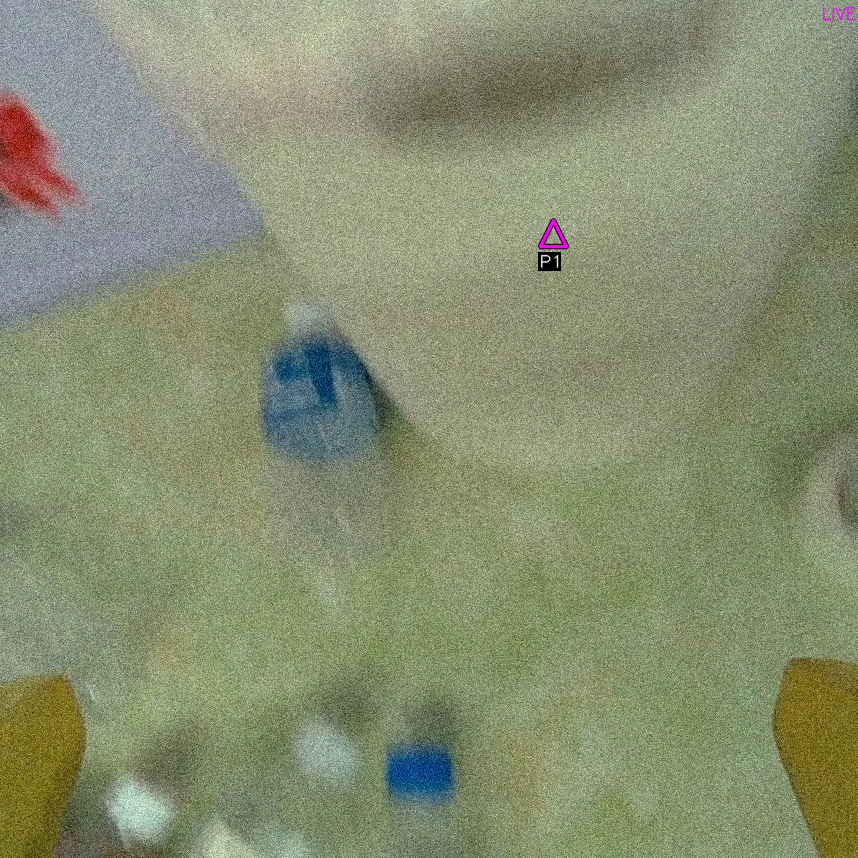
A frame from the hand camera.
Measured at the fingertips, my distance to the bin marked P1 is 14.4 cm.
